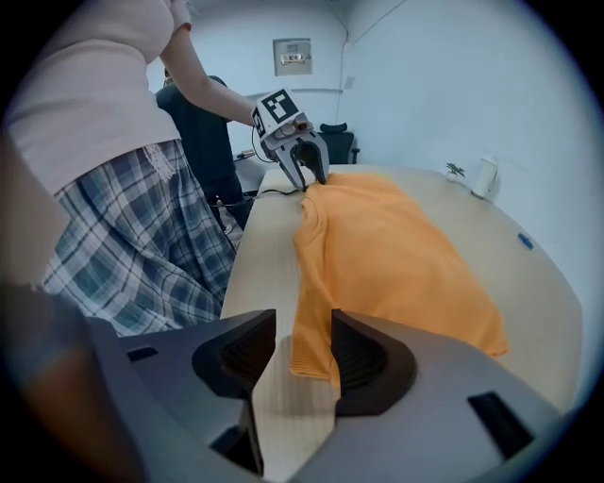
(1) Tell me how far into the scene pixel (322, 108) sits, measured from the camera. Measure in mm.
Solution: 1443 mm.
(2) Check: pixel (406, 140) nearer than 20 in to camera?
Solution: No.
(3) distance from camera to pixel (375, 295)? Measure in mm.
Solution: Pixel (375, 295) sits about 116 mm away.
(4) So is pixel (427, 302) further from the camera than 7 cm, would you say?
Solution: Yes.
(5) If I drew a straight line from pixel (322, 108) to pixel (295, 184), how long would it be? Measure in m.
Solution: Approximately 2.002 m.
